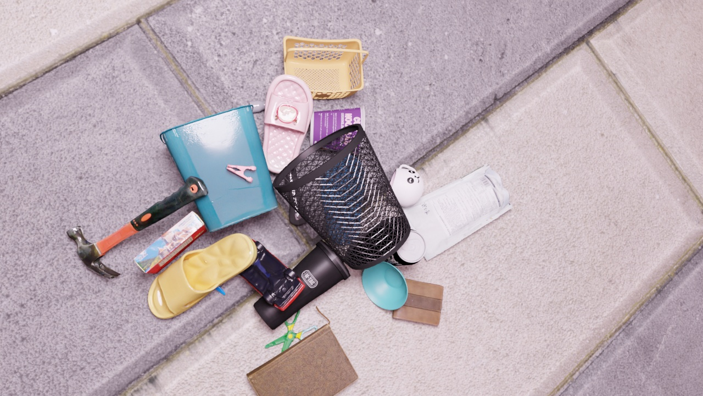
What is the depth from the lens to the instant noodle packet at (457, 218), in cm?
126.5
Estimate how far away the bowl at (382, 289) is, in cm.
117.8
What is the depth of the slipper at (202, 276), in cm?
105.2
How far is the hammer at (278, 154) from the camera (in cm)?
118.6
